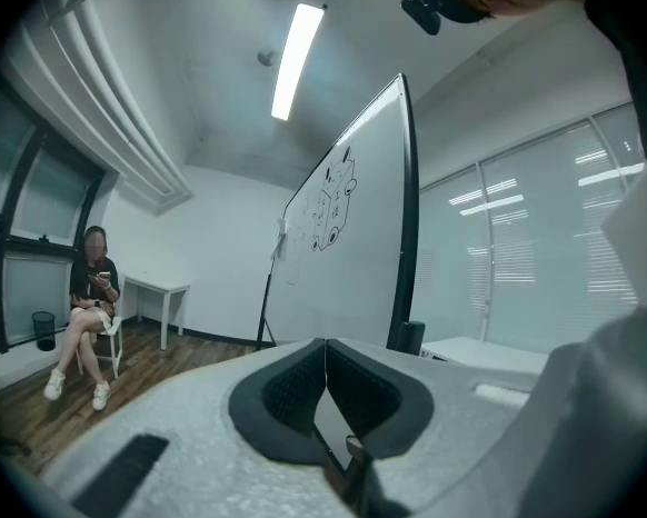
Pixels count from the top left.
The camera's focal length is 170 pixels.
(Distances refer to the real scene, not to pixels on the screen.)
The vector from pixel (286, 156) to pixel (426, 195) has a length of 242.9 centimetres.
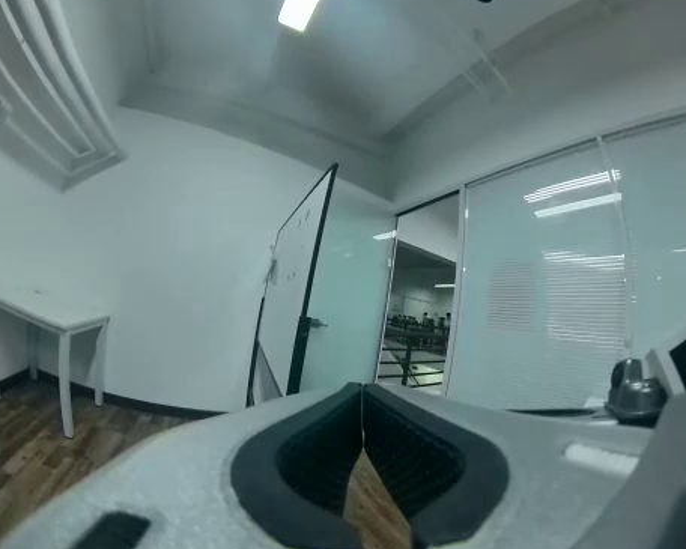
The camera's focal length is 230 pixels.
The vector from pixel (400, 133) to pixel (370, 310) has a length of 241.5 centimetres.
